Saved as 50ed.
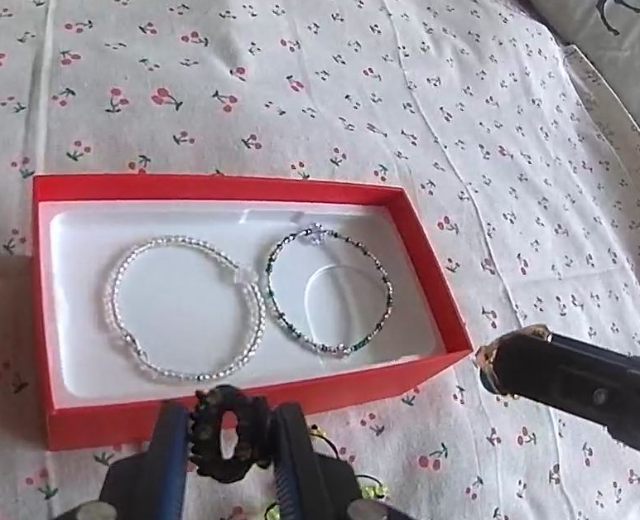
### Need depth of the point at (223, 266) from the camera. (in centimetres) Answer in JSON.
{"answer_cm": 21}

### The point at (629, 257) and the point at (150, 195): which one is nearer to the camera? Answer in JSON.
{"answer": "point at (150, 195)"}

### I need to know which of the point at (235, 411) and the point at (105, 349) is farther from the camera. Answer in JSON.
{"answer": "point at (105, 349)"}

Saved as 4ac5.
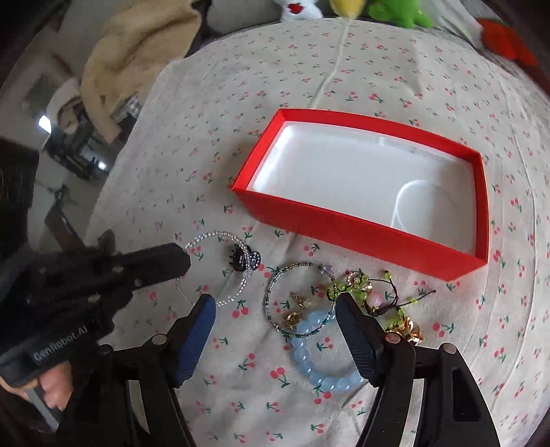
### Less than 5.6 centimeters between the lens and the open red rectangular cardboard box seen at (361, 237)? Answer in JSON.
{"answer": false}

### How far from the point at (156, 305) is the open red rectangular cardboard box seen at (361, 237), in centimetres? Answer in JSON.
{"answer_cm": 21}

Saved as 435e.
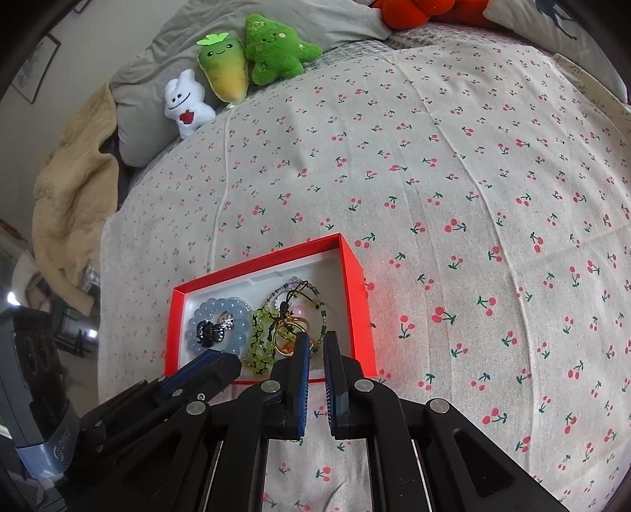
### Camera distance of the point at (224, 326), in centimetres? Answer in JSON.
{"answer_cm": 19}

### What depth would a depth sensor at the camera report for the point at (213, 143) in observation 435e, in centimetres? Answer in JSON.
{"answer_cm": 35}

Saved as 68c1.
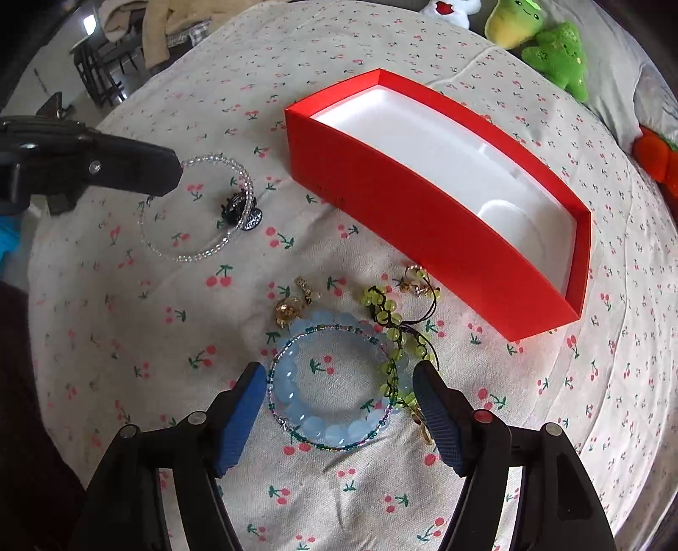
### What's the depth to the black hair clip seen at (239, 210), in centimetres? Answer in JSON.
{"answer_cm": 14}

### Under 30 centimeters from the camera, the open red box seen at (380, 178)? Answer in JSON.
{"answer": true}

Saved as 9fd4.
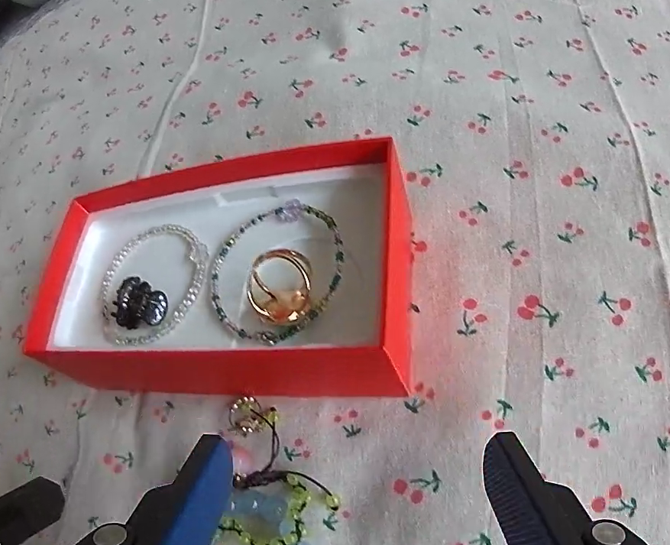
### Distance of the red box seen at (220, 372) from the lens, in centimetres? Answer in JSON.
{"answer_cm": 18}

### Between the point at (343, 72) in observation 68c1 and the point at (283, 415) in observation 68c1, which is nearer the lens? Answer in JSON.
{"answer": "point at (283, 415) in observation 68c1"}

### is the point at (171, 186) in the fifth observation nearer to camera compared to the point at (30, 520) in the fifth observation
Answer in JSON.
{"answer": false}

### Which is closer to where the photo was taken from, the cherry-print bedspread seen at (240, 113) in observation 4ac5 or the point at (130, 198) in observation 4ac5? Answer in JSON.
{"answer": "cherry-print bedspread seen at (240, 113) in observation 4ac5"}

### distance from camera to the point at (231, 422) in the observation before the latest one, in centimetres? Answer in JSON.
{"answer_cm": 7}

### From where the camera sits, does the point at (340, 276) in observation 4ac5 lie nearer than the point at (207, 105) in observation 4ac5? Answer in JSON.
{"answer": true}

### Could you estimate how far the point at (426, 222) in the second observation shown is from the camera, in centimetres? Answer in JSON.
{"answer_cm": 12}

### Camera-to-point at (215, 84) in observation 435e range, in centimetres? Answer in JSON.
{"answer_cm": 39}

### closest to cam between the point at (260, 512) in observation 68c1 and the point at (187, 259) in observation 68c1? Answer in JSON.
{"answer": "point at (260, 512) in observation 68c1"}

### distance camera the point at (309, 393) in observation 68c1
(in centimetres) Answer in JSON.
{"answer_cm": 12}

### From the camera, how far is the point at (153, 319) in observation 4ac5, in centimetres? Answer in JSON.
{"answer_cm": 19}

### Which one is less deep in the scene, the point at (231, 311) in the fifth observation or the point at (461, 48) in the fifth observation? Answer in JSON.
{"answer": "point at (231, 311) in the fifth observation"}

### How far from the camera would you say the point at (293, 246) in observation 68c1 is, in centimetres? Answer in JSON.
{"answer_cm": 15}

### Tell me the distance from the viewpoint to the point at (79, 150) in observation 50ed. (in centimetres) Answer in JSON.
{"answer_cm": 24}

